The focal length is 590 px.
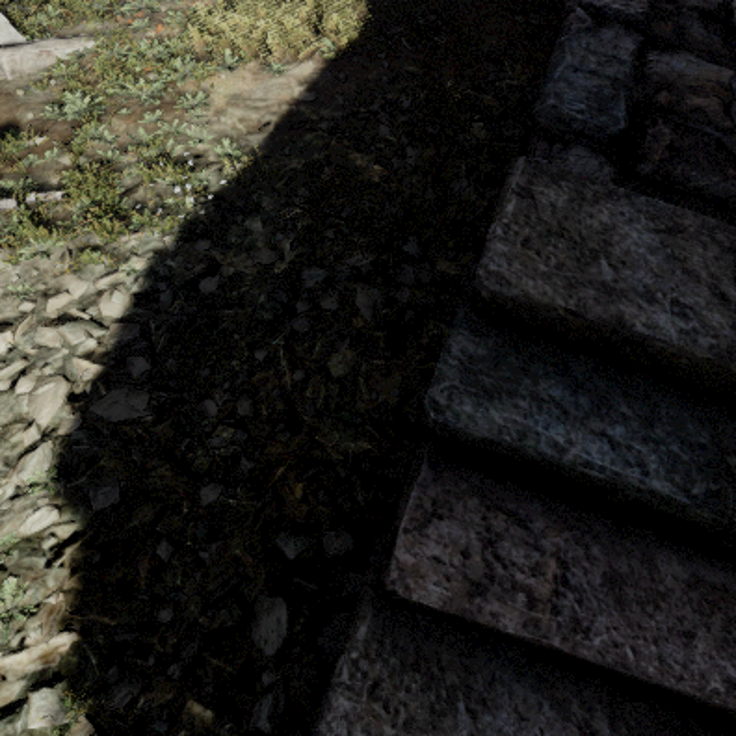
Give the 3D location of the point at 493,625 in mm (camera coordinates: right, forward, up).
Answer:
(507, 2398, -979)

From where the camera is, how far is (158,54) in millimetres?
4995

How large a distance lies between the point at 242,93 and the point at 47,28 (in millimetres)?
1866

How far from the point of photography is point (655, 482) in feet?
7.54

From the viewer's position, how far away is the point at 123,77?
16.2 feet

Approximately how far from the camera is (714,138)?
3.00 meters

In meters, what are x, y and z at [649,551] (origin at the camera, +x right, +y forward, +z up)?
(1.22, 2.51, -0.77)

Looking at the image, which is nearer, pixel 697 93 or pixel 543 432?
pixel 543 432

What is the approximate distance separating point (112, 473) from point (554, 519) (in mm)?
2300

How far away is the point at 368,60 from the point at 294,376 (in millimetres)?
3028

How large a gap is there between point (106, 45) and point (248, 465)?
3892 mm

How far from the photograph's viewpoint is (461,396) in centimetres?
241

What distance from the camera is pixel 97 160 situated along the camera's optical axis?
4.51m

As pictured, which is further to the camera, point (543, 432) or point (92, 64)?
point (92, 64)

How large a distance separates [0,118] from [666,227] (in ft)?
15.9

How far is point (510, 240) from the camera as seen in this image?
8.05 feet

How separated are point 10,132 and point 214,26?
179 cm

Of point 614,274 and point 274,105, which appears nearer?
point 614,274

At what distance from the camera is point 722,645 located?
2.35 metres

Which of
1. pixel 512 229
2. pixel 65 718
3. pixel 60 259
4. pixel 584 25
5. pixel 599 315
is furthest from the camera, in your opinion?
pixel 60 259

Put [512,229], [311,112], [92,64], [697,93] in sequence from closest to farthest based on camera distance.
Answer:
[512,229] < [697,93] < [311,112] < [92,64]

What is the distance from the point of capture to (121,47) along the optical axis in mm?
5040

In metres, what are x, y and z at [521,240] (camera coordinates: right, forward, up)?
(0.67, 2.46, 0.56)
